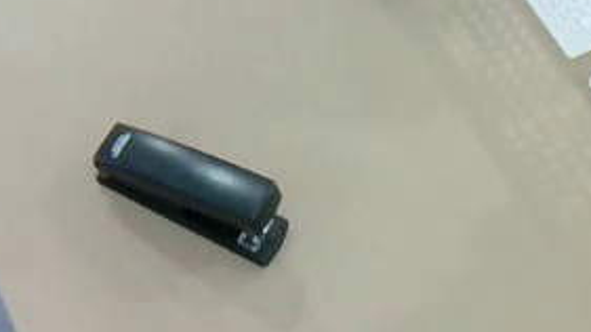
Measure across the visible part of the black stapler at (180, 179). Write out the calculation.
True size ≈ 12.1 cm
Opposite edges: (103, 141), (285, 232)
Size in the image = √((285 - 103)² + (232 - 141)²) = 203 px
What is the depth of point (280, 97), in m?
0.498
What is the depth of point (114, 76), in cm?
48.2
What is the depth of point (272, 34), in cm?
51.4
